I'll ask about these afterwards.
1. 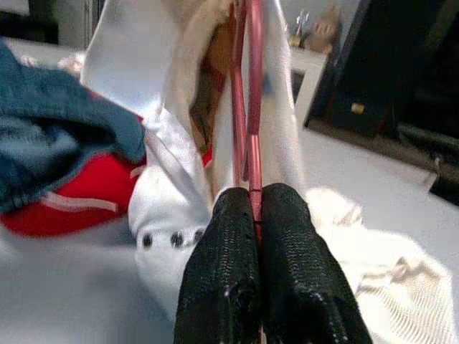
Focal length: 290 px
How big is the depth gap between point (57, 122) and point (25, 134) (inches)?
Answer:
Roughly 1.8 in
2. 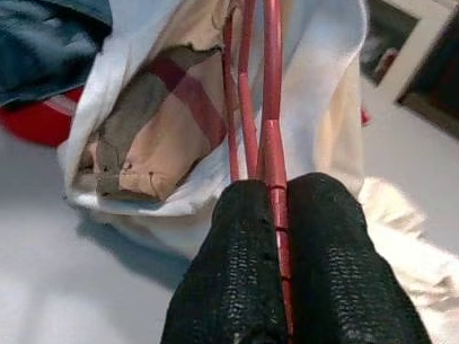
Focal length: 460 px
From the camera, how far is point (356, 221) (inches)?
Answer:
Roughly 3.0 in
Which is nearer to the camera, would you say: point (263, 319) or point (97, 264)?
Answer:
Point (263, 319)
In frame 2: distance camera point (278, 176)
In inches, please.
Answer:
Roughly 3.7 in
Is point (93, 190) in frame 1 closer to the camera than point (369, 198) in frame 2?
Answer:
Yes
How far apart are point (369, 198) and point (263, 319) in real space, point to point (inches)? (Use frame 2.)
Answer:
Roughly 16.1 in
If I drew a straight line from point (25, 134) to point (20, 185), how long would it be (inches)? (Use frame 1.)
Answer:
Roughly 2.0 in
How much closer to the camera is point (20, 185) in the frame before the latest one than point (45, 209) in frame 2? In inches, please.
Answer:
3.1 in
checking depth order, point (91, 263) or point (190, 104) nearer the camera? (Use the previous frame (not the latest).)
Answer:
Point (190, 104)
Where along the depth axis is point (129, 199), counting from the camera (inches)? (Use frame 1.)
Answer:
Roughly 10.8 in
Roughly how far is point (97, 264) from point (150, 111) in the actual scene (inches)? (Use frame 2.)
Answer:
Roughly 4.0 in
